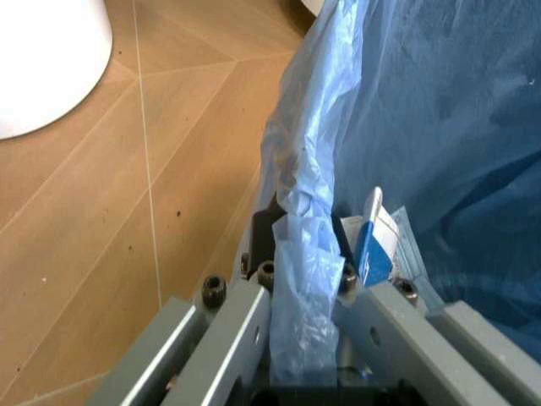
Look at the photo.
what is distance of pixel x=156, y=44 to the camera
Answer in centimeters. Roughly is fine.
59 cm.
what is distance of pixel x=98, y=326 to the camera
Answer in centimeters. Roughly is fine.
38 cm.
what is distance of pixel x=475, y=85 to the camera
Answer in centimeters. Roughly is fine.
17 cm.
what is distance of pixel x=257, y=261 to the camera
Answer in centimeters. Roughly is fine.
11 cm.
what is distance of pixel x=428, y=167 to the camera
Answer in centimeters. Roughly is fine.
20 cm.
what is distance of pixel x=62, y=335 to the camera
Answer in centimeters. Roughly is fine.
37 cm.
